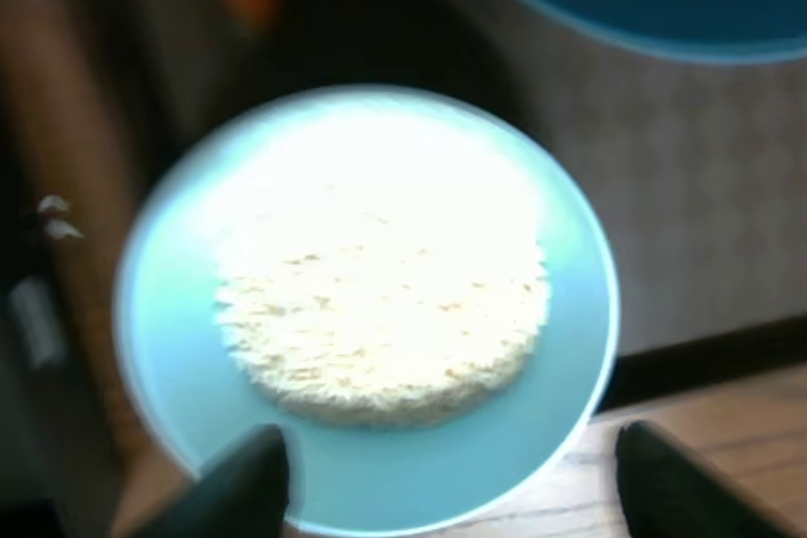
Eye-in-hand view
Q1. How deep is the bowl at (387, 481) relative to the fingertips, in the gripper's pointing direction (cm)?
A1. 5.2 centimetres

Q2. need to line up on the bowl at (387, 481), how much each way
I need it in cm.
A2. left: 1.9 centimetres and down: 6.4 centimetres

